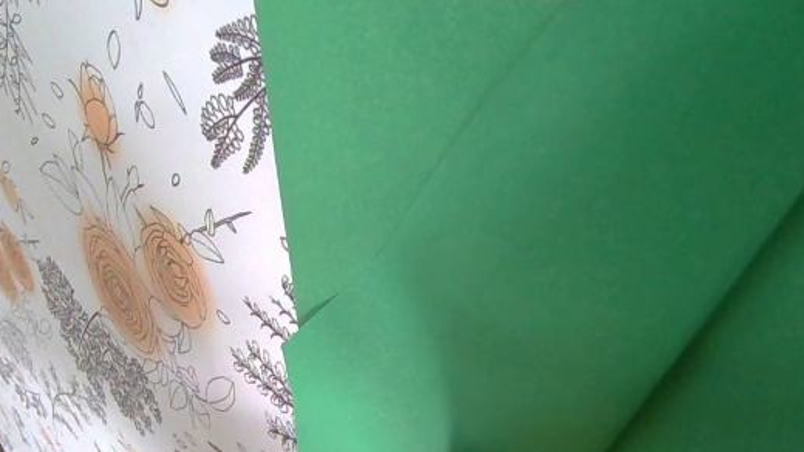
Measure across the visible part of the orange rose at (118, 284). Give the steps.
Physical size ~ 3.9 cm
Edge pixels: (91, 225), (149, 353)
Size in pixels = sqrt((149 - 91)**2 + (353 - 225)**2) = 141 px
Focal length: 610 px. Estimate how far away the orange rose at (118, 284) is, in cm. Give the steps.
Depth = focal length * physical size / size in pixels = 610 * 3.9 / 141 = 16.9 cm
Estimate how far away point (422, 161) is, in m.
0.073
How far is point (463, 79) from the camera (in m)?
0.065
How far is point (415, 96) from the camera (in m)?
0.070
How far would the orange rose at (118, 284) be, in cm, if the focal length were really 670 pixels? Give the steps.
Depth = focal length * physical size / size in pixels = 670 * 3.9 / 141 = 18.5 cm
